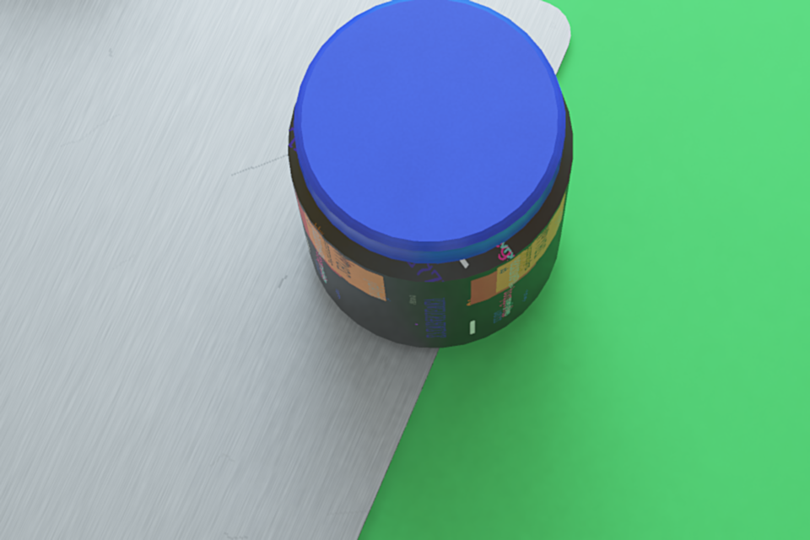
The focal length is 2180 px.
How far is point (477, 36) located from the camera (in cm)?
55.0

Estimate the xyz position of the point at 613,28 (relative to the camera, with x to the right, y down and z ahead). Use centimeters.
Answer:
(6.3, -7.3, 65.8)

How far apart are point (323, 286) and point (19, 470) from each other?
0.334ft

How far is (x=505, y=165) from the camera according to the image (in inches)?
21.28

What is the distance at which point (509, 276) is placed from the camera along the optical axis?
57.1cm

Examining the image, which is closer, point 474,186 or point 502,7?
point 474,186

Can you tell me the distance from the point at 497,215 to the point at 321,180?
4.4 centimetres

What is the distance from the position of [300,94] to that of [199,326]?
0.110 m

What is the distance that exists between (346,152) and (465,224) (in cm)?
3.5

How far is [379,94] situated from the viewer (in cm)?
54.6

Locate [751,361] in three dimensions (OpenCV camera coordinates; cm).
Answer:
(10.0, 2.6, 62.9)

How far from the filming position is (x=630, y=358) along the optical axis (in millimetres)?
630

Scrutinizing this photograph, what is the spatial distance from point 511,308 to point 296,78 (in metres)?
0.103

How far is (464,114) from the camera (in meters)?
0.544

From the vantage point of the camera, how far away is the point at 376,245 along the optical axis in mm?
542

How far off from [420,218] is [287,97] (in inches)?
4.99

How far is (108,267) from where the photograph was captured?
639 millimetres

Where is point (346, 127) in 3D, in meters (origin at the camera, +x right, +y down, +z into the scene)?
(-0.015, -0.036, 0.544)

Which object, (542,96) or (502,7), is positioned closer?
(542,96)

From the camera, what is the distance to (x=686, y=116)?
0.650m
